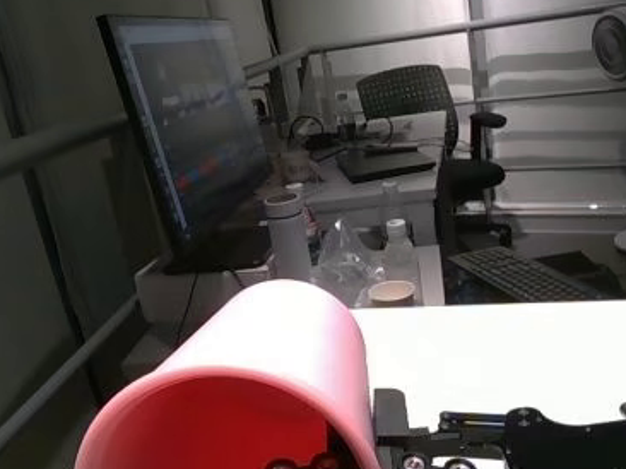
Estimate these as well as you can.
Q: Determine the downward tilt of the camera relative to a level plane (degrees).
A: 17
